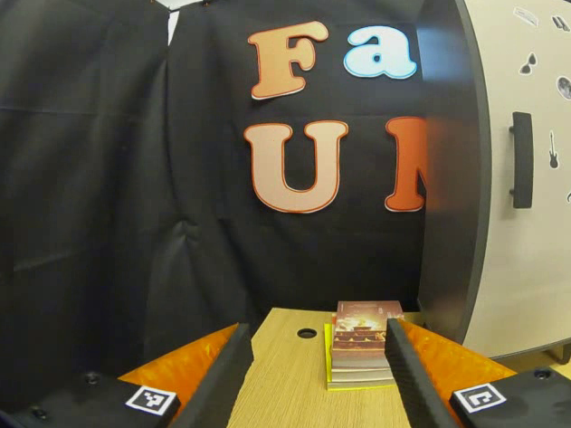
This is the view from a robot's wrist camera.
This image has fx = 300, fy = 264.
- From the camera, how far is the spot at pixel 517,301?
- Roughly 13.8 inches
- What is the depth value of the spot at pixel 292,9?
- Roughly 33.5 inches
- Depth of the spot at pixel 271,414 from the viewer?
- Roughly 18.5 inches
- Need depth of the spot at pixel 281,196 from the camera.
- Roughly 37.5 inches
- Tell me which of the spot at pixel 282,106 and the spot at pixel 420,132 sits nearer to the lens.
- The spot at pixel 420,132
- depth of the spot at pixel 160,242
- Roughly 36.5 inches
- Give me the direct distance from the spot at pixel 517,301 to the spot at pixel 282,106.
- Roughly 35.4 inches
